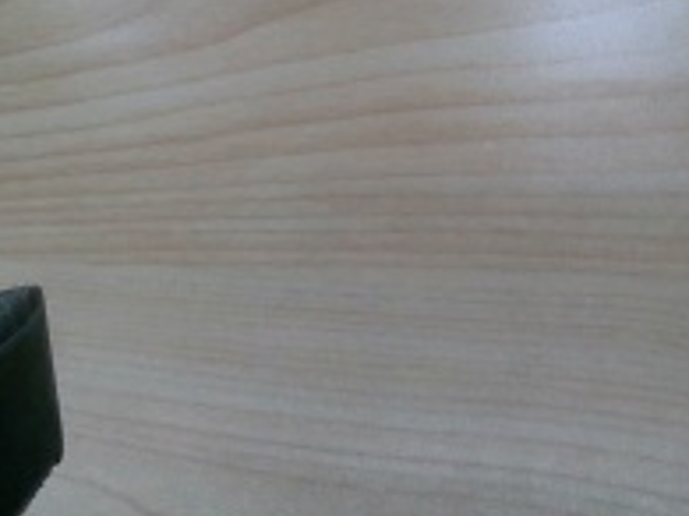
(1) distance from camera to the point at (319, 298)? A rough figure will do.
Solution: Roughly 14cm from the viewpoint.
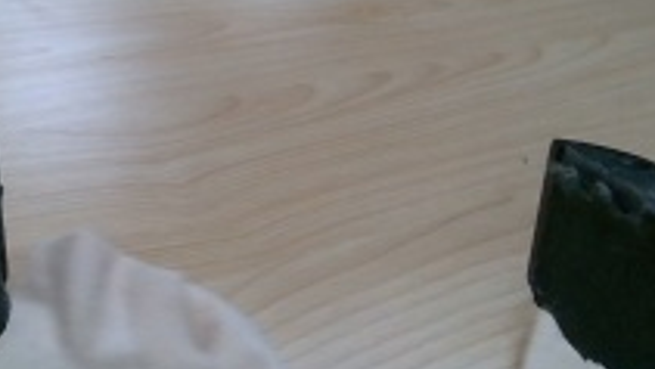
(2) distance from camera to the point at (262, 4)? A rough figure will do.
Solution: Roughly 39cm from the viewpoint.
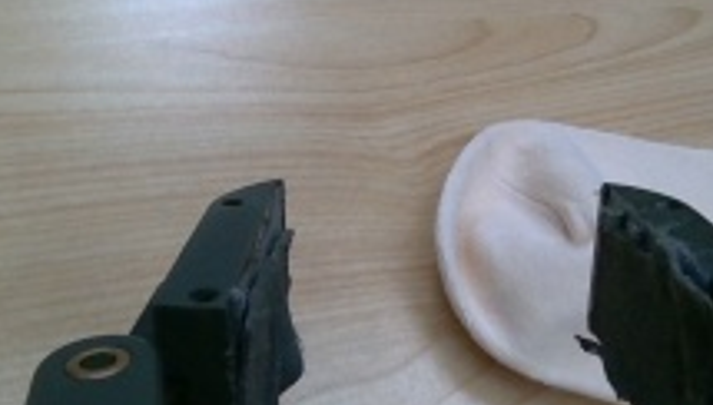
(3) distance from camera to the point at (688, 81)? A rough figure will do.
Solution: Roughly 23cm from the viewpoint.
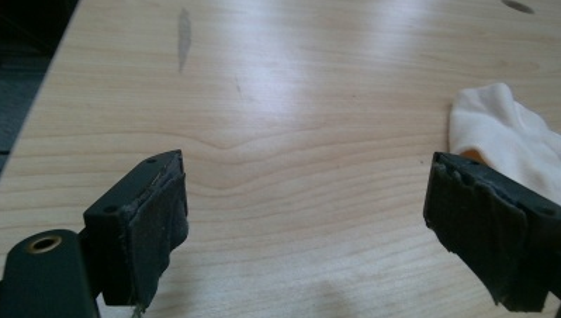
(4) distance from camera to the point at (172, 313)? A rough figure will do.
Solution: Roughly 10cm from the viewpoint.
